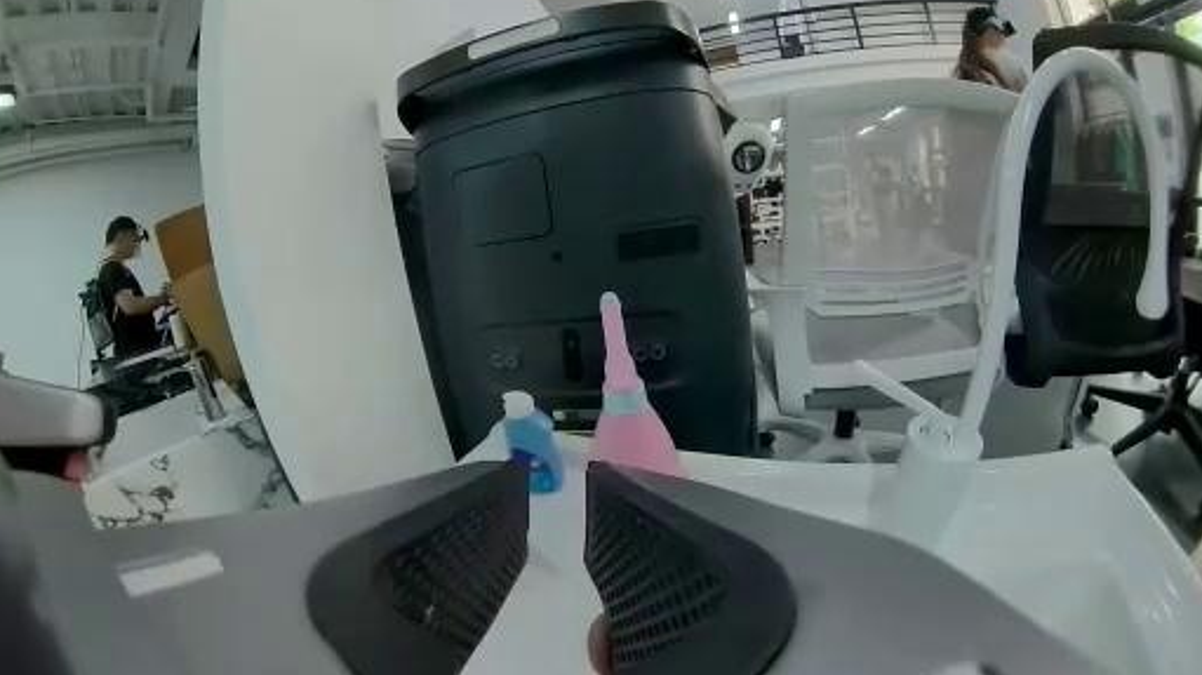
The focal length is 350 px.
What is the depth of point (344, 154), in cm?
45.3
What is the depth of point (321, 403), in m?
0.414
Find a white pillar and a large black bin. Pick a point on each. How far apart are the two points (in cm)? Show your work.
White pillar: pixel (292, 158), depth ≈ 38.5 cm
Large black bin: pixel (570, 137), depth ≈ 47.8 cm
Difference in the image plane ≈ 36.9 cm
Depth difference = 47.8 - 38.5 = 9.3 cm
Straight-line distance = √(difference in the image plane² + depth difference²) = √(36.9² + 9.3²) = 38.1 cm
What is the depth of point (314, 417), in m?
0.402
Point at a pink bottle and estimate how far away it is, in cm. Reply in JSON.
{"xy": [633, 436], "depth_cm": 24.3}
